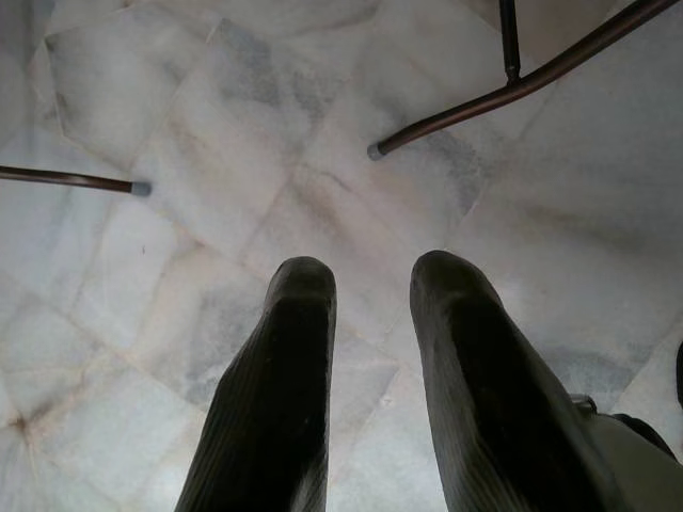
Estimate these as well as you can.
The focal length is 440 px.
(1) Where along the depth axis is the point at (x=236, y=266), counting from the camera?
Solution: 28.4 inches
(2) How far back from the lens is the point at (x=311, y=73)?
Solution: 28.1 inches
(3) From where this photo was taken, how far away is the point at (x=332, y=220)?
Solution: 27.2 inches
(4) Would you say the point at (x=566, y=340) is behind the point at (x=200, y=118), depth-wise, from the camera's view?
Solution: no
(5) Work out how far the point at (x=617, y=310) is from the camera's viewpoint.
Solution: 23.7 inches
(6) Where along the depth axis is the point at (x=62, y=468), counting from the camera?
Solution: 30.5 inches
